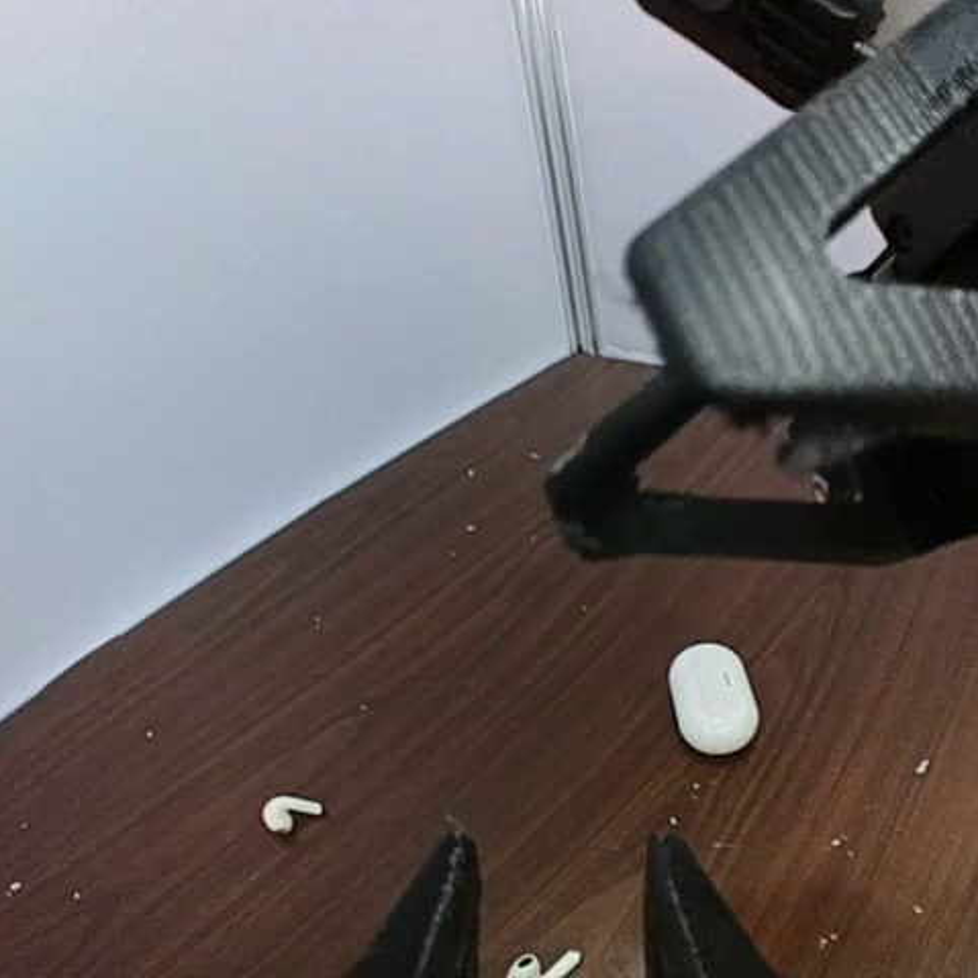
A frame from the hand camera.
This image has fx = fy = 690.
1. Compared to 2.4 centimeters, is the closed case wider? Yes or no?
Yes
